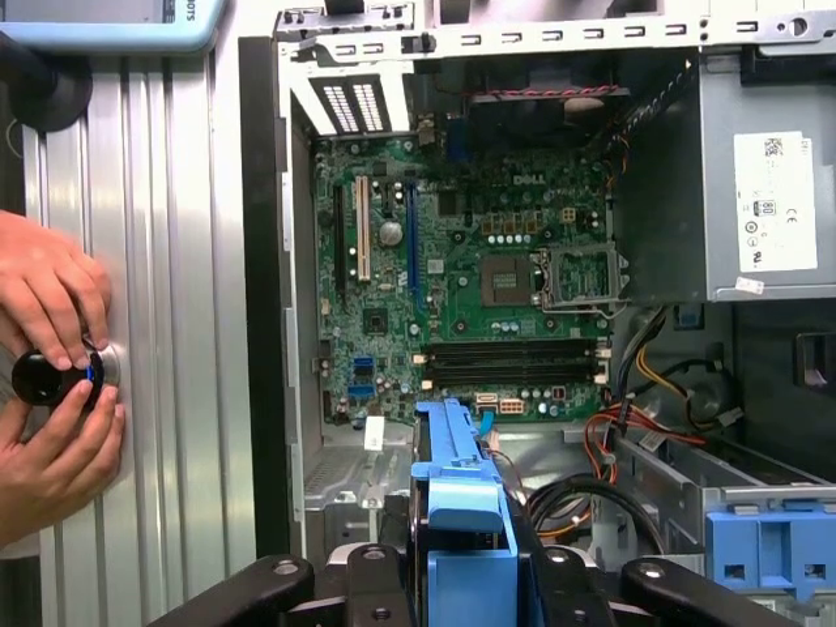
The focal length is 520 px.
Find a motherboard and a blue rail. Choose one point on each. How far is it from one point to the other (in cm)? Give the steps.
Motherboard: pixel (483, 301), depth ≈ 43.0 cm
Blue rail: pixel (457, 516), depth ≈ 11.9 cm
Difference in the image plane ≈ 7.6 cm
Depth difference = 43.0 - 11.9 = 31.1 cm
Distance = sqrt(difference in the image plane^2 + depth difference^2) = sqrt(7.6^2 + 31.1^2) = 32.0 cm
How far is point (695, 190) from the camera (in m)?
0.30
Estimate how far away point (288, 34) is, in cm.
32.2
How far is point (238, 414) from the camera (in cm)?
45.8
